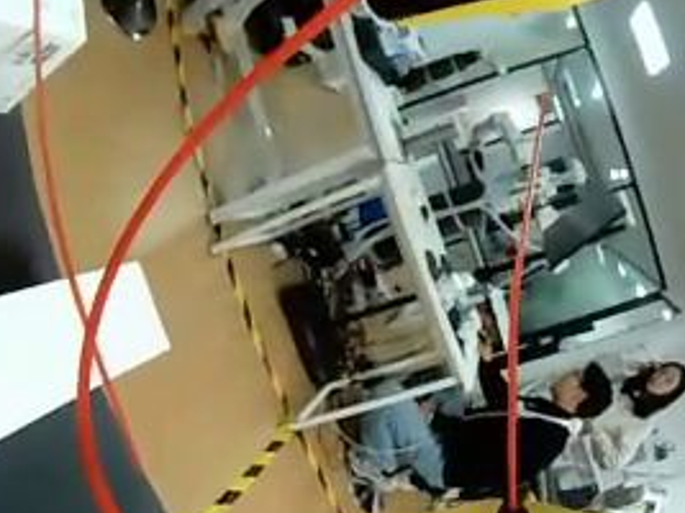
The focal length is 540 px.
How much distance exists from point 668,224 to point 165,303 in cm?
490.9

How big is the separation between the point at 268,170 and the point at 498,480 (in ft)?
5.432

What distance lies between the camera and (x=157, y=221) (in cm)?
174.4

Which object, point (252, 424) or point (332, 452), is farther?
point (332, 452)

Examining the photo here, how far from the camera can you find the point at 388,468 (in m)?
2.273

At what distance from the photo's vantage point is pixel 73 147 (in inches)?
56.88

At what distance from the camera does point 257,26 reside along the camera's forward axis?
2.877 meters

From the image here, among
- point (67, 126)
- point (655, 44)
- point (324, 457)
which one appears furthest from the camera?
point (655, 44)

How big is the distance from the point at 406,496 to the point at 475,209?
163.5 centimetres

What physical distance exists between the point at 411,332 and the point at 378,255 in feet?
2.134

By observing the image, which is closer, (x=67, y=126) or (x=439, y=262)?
(x=67, y=126)

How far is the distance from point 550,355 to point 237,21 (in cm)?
460.5

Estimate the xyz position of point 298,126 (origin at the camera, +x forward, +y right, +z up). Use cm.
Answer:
(325.0, -29.1, 77.6)

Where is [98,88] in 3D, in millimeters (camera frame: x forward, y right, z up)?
(1606, -840, 531)

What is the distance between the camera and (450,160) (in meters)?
3.310

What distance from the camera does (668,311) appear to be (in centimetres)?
480.0

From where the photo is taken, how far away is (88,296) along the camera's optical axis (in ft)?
0.973

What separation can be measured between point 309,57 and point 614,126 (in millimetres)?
3612

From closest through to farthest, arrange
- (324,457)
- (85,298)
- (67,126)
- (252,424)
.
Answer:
(85,298), (67,126), (252,424), (324,457)

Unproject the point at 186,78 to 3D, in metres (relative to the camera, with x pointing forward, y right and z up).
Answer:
(2.119, -0.690, 0.718)

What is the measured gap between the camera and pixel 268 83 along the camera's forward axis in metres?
2.992

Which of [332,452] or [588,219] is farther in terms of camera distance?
[332,452]

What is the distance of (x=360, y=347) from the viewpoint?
2984 mm
